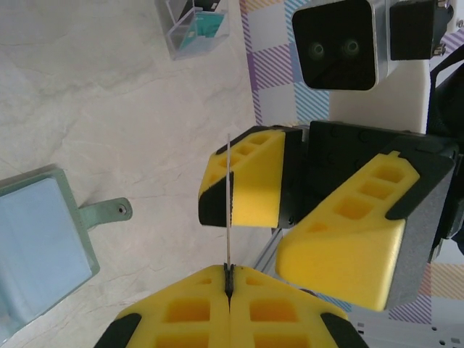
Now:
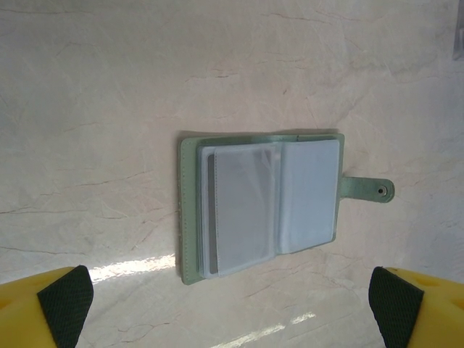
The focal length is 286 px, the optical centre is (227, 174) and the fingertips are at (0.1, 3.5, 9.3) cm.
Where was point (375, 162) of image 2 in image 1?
[122, 176]
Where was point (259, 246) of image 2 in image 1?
out of view
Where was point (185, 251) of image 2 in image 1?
out of view
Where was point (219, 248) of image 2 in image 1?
out of view
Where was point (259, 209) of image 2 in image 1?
out of view
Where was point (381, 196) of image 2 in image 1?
[123, 214]
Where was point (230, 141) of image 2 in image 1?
out of view
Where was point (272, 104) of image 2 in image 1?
out of view
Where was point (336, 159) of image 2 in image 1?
[57, 198]
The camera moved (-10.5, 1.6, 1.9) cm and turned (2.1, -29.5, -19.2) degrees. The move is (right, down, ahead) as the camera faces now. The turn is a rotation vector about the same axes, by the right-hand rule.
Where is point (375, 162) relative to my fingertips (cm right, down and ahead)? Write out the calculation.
Match in image 1: (122, 176)
Lens distortion: small
Without the rotation = (122, 176) rotated by (-2.1, 29.5, 19.2) degrees = (275, 177)
Parallax in x = 275 − 375 = -100 px
Pixels from centre = 275 − 227 = 48 px
Depth = (focal length × move right − pixels from centre × move ahead) / parallax = (286 × (-10.5) − 48 × 1.9) / (-100) = (-3003 − 91.2) / (-100) = -3094.2 / (-100) = 30.9 cm
Right of the camera ≈ 16.1 cm
Down from the camera ≈ -1.4 cm
Offset = (right, down, depth) − fingertips = (16.1, -1.4, 30.9) − (0.1, 3.5, 9.3) = (16.0, -4.9, 21.6) cm
If I closed now, would that point be between the fingertips? no
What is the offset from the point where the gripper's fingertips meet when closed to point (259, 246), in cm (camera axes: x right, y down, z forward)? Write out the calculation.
Match in image 1: out of view, so can't triangulate
Estimated depth ≈ 22.3 cm
Right of the camera = (x − centre x) × depth / focal length = (259 − 227) × 22.3 / 286 = 2.5 cm
Down from the camera = (y − centre y) × depth / focal length = (246 − 174) × 22.3 / 286 = 5.6 cm
Offset = (right, down, depth) − fingertips = (2.5, 5.6, 22.3) − (0.1, 3.5, 9.3) = (2.4, 2.1, 13.0) cm
If I closed now, would that point be between the fingertips? no
